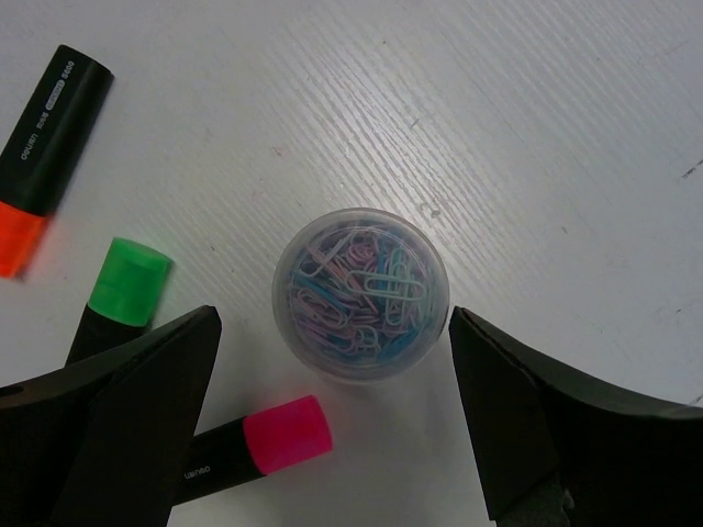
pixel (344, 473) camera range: 0.20m
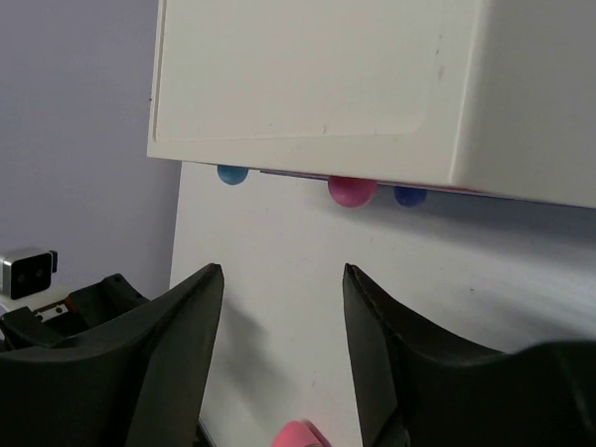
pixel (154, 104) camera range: 0.24m
